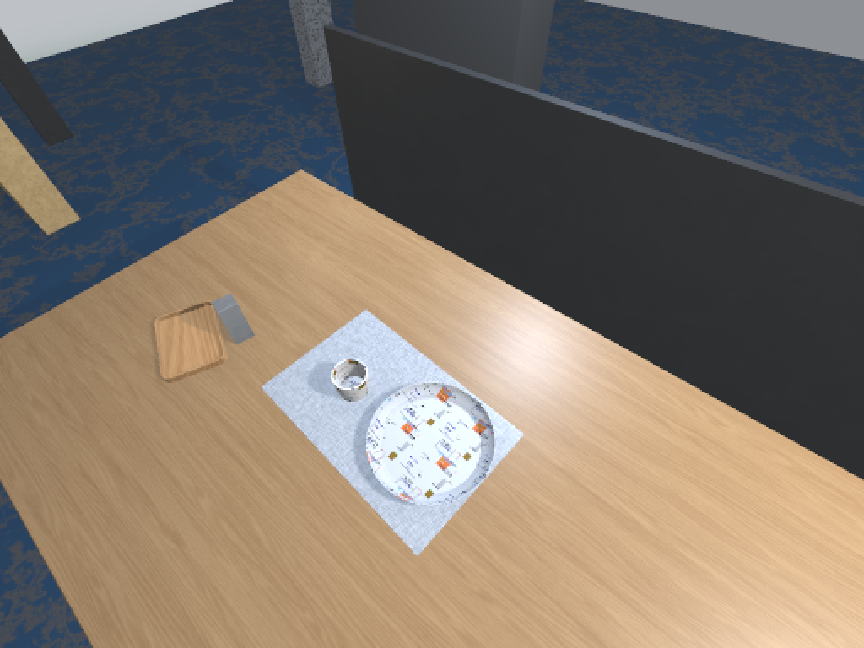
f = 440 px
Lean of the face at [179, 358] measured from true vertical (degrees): 90
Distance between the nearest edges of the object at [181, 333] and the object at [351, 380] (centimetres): 21
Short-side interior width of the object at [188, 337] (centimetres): 10
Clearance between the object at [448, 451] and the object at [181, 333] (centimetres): 29
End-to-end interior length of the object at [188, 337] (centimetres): 14
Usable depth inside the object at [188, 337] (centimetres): 1
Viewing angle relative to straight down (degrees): 39
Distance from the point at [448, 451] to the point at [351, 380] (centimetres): 20
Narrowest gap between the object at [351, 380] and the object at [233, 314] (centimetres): 19
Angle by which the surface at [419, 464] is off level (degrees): 0
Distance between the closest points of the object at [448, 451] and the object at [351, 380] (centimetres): 4
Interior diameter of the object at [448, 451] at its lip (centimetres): 18
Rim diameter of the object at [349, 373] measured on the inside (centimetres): 5
